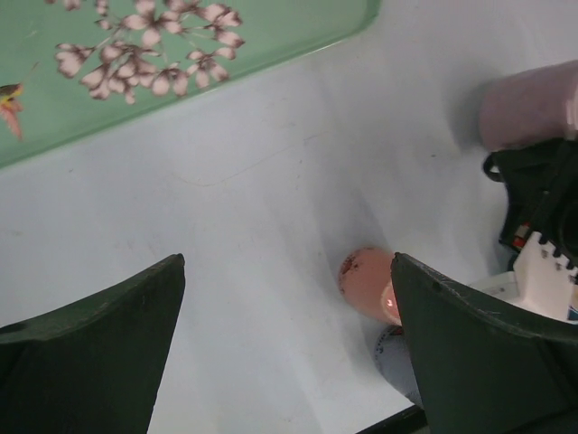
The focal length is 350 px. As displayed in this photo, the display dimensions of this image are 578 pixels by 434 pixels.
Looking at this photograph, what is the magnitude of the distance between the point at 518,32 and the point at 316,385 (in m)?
0.447

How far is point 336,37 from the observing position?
0.362 metres

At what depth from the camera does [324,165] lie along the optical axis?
0.366 metres

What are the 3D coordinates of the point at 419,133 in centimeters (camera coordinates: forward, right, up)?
(37.8, 13.7, 9.3)

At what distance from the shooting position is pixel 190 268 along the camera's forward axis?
13.84 inches

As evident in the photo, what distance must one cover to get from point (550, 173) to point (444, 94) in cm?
15.4

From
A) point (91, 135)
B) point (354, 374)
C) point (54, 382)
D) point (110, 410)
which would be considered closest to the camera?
point (54, 382)

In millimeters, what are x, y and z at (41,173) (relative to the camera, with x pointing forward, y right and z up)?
(333, -239, 44)

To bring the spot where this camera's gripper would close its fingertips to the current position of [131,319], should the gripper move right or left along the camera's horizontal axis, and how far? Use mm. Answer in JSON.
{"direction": "left", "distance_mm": 44}

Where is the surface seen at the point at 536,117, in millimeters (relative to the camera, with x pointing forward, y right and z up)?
(306, 214, 89)

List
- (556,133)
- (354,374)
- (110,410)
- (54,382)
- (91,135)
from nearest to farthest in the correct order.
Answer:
(54,382) < (110,410) < (556,133) < (91,135) < (354,374)

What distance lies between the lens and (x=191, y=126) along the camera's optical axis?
1.145 ft

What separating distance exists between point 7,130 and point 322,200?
306 mm

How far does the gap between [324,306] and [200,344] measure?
0.430 ft

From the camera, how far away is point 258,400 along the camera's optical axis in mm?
362

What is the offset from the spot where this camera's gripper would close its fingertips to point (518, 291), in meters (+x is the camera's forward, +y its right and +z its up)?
(0.102, 0.165, -0.034)

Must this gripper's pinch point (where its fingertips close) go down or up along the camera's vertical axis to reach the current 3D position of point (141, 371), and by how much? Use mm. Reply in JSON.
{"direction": "down", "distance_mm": 28}

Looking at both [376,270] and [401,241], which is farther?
[401,241]

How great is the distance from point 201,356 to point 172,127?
230 millimetres

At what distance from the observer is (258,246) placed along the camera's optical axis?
0.359m

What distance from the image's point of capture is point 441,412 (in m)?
0.101

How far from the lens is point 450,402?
95 mm

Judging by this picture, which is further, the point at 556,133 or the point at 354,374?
the point at 354,374

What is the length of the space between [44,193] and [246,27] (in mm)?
254

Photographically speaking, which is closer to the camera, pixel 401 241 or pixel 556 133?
pixel 556 133

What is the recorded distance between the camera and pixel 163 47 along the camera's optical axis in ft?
1.118

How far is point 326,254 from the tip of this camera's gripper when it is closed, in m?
0.223
